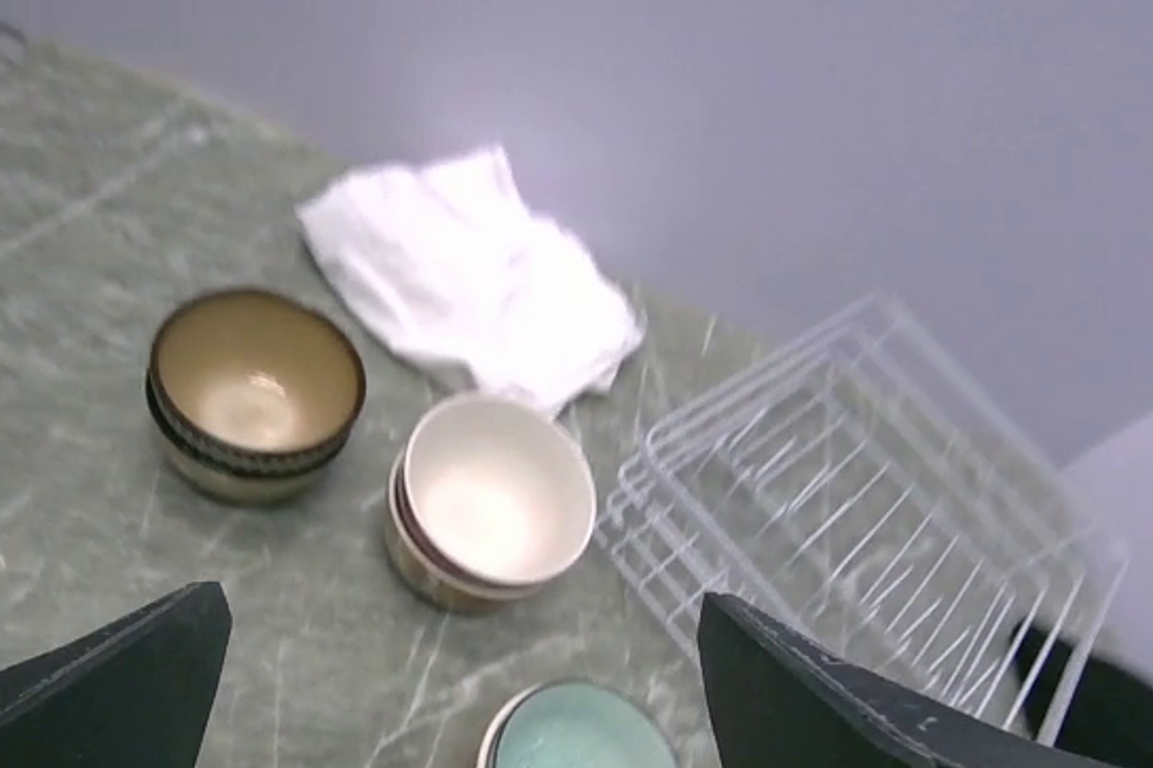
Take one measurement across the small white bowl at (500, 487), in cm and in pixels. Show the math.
Physical span: about 11.6 cm
Edges: (411, 438), (587, 543)
Span in pixels = sqrt((587 - 411)^2 + (543 - 438)^2) = 205 px
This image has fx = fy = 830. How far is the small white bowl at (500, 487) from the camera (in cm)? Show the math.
Depth = focal length * physical span / span in pixels = 830 * 11.6 / 205 = 47.0 cm
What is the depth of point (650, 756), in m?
0.451
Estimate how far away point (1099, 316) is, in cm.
80.3
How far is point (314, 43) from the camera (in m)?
0.631
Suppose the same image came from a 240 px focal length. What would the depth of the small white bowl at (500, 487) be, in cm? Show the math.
Depth = focal length * physical span / span in pixels = 240 * 11.6 / 205 = 13.6 cm
